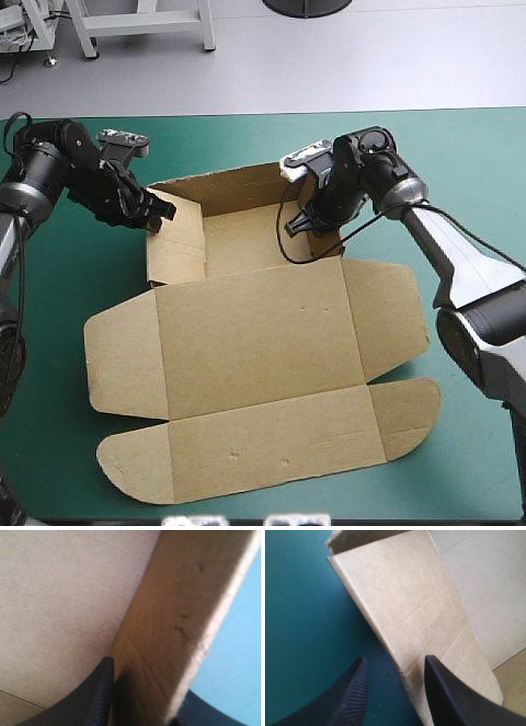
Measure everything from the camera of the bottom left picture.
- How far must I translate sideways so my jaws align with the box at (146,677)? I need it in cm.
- My estimate is 0.6 cm to the right.
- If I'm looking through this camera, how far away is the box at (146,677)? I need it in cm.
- Its depth is about 8.6 cm.
